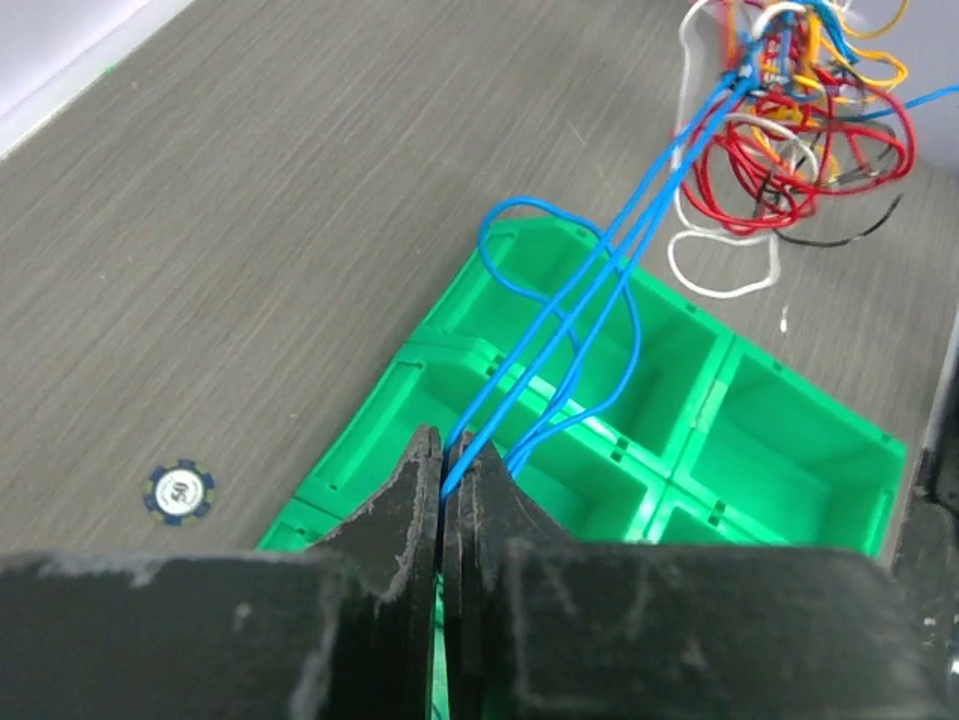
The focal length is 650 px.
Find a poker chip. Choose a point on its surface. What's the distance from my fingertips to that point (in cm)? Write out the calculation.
Where the fingertips would meet: at (448, 441), depth ≈ 14.9 cm
Poker chip: at (183, 483), depth ≈ 39.7 cm
Forward = object depth - fingertip depth = 39.7 - 14.9 = 24.8 cm
Right of the fingertips ≈ -16.9 cm
Down from the fingertips ≈ 5.7 cm
Total distance = √(forward² + right² + down²) = √(24.8² + (-16.9)² + 5.7²) = 30.5 cm
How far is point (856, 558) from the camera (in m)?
0.04
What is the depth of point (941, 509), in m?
0.52
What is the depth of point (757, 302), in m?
0.55
